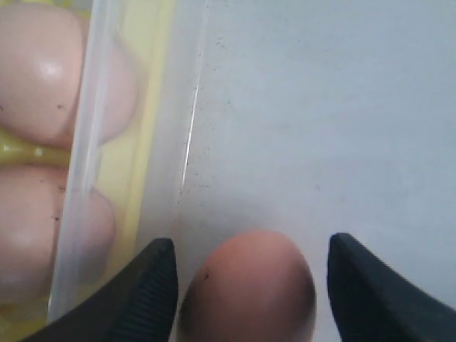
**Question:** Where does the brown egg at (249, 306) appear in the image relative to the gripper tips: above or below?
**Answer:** below

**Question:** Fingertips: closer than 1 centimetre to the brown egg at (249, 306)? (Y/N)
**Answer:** N

